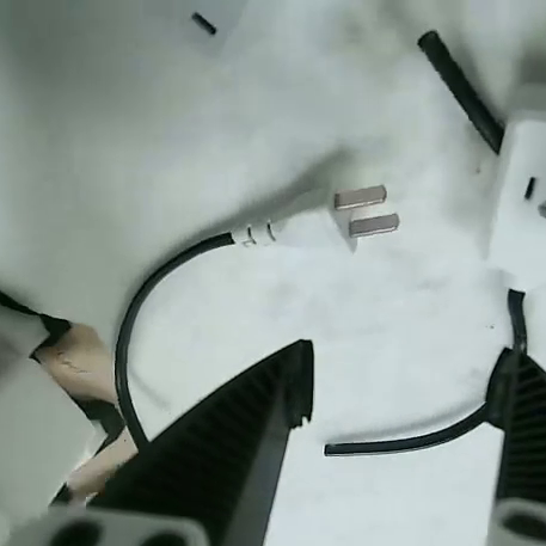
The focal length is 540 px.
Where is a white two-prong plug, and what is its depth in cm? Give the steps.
Pixel: (323, 218)
Endpoints: (237, 228), (397, 216)
Apparent size = √((397 − 237)² + (228 − 216)²) = 160 px
Actual size ≈ 5.3 cm
Distance from the camera = focal length × actual size / apparent size = 540 × 5.3 / 160 = 17.9 cm
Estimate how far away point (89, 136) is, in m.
0.171
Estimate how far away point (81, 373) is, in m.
0.216
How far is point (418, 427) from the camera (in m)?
0.218
